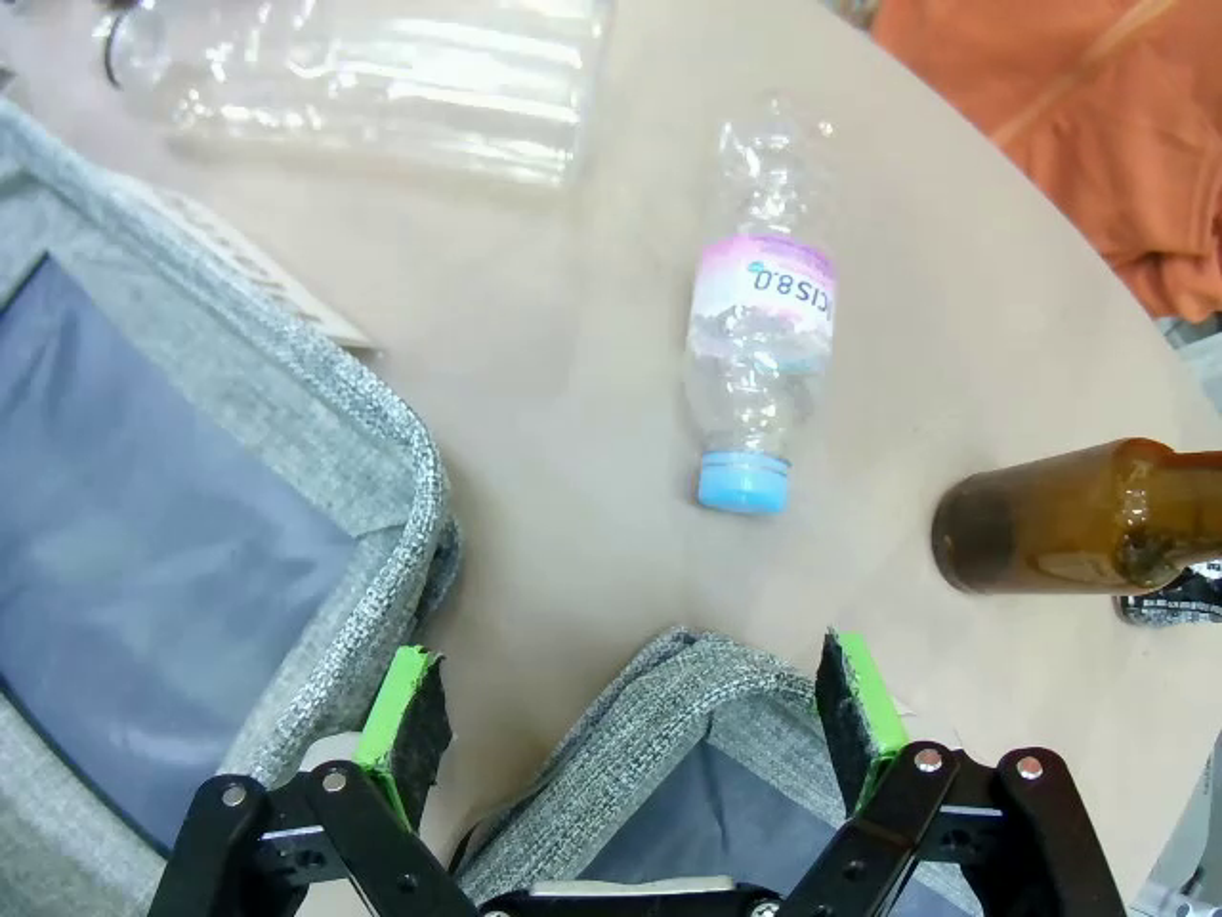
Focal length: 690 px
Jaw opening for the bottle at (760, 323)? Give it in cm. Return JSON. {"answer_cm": 5.7}
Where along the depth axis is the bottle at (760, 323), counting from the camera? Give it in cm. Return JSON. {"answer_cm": 26.4}
